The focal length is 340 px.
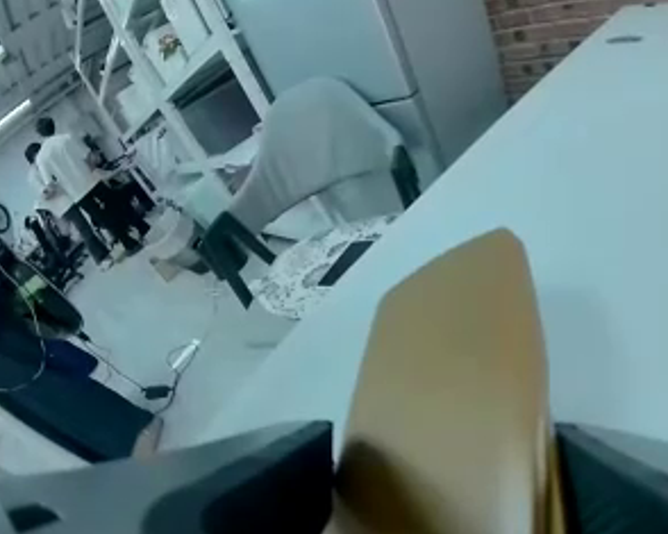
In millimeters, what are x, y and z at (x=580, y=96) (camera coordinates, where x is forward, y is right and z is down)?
(264, 238, -178)

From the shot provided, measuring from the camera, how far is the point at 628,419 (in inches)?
3.28

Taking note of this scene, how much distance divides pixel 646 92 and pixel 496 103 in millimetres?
929

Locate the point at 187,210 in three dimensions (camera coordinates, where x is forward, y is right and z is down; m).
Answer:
(2.188, -0.922, -0.343)

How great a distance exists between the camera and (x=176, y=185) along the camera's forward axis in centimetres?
264.2

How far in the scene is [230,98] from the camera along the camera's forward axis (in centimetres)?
188.3

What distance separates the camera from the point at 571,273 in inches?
5.44

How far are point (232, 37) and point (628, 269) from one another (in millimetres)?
1213

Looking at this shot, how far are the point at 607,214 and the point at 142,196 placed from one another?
16.365 feet

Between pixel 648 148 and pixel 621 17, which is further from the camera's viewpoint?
pixel 621 17

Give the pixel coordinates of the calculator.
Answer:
(435, 464)

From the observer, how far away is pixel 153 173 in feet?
9.10

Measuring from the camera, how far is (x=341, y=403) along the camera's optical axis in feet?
0.51

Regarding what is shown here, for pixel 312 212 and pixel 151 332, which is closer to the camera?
pixel 312 212

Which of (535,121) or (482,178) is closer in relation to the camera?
(482,178)

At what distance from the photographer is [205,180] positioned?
6.807 ft

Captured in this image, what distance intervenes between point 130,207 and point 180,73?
11.283 ft

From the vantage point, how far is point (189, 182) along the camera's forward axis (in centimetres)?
239.2
